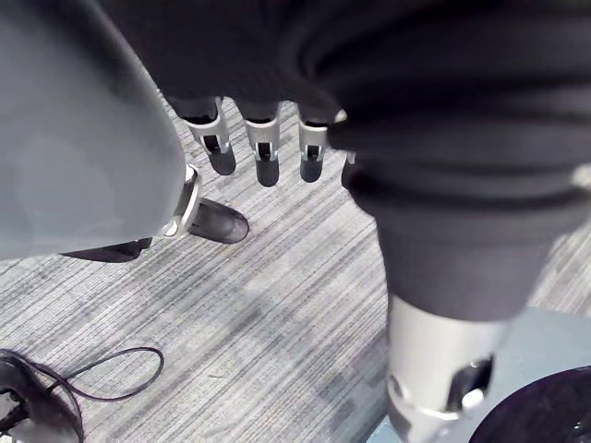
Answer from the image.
So how far away from us is the spot at pixel <30, 105> in this picture?
Answer: About 80 mm.
What depth does the camera see the spot at pixel <336, 305> at?
Answer: About 562 mm.
What's the range from the camera to the spot at pixel <48, 102>?
Answer: About 83 mm.
So how far away from us is the spot at pixel <201, 380> in this picture?
Answer: About 491 mm.
Is the spot at pixel <72, 25> located more distant from the camera compared to the spot at pixel <105, 368>?
Answer: No.
